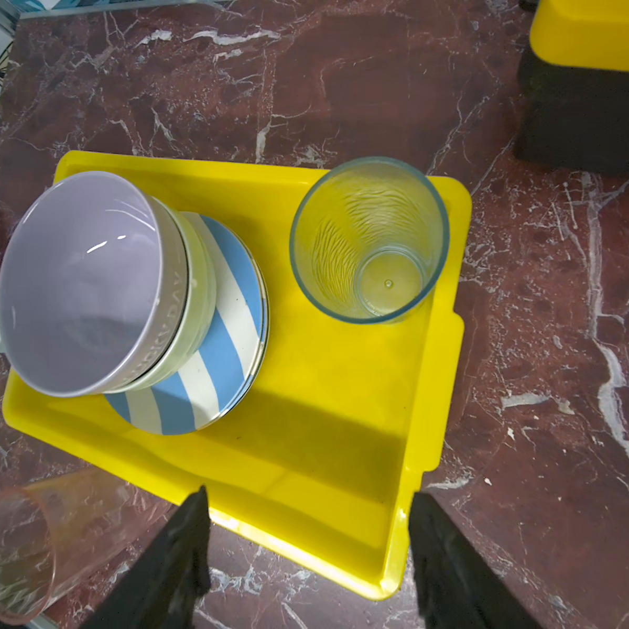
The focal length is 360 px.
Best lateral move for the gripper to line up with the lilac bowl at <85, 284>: left.
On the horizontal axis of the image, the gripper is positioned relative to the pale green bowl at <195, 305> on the right.
